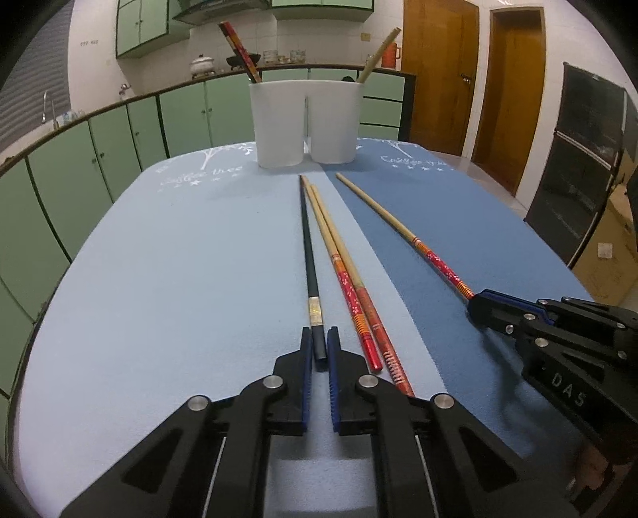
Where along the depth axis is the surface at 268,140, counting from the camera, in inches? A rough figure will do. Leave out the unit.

11

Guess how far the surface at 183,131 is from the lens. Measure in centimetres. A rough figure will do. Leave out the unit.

161

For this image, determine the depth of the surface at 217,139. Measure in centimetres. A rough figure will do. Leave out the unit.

171

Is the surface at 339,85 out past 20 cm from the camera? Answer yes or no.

Yes

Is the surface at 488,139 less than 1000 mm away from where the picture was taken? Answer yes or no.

No

